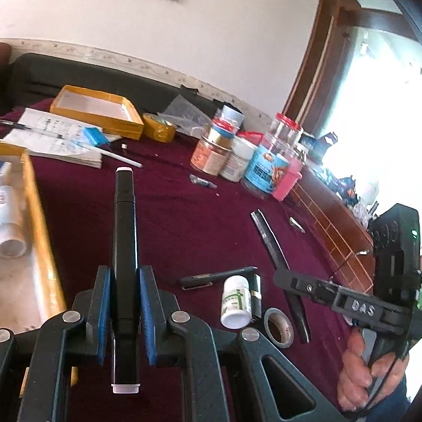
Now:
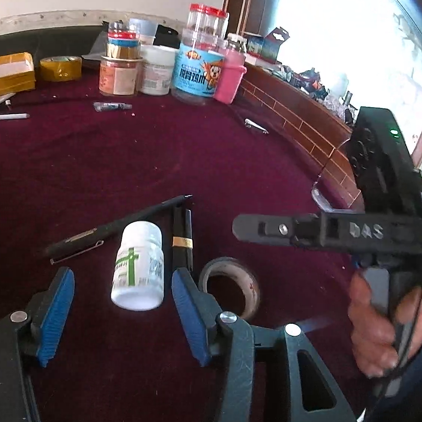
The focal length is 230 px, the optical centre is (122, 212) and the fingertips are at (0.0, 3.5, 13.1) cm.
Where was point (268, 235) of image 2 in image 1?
[298, 290]
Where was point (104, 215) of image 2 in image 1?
[207, 267]
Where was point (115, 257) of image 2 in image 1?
[221, 295]
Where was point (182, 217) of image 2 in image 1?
[254, 279]
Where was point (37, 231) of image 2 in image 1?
[164, 265]
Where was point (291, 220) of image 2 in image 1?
[315, 283]
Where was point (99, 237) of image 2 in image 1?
[210, 280]
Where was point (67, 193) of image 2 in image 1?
[183, 244]
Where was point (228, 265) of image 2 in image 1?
[277, 314]
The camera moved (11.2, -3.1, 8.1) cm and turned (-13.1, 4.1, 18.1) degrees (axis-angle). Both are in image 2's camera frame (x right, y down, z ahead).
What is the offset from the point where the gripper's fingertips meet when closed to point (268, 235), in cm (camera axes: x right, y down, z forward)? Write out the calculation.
In image 1: (298, 290)
Lens distortion: too large to triangulate
Depth ≈ 12.8 cm
Right of the camera ≈ 9.6 cm
Down from the camera ≈ 1.5 cm
Offset = (right, down, depth) - fingertips = (9.6, 1.5, 12.8) - (0.0, 3.5, 13.1) = (9.6, -2.0, -0.3) cm
If I closed now, would that point be between the fingertips? no
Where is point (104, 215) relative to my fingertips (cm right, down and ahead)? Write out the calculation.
In image 1: (207, 267)
Lens distortion: too large to triangulate
Depth ≈ 20.8 cm
Right of the camera = (x - centre x) * depth / focal length = (104 - 122) * 20.8 / 230 = -1.6 cm
Down from the camera = (y - centre y) * depth / focal length = (215 - 212) * 20.8 / 230 = 0.3 cm
Offset = (right, down, depth) - fingertips = (-1.6, 0.3, 20.8) - (0.0, 3.5, 13.1) = (-1.6, -3.2, 7.7) cm
If I closed now, would that point be between the fingertips? no
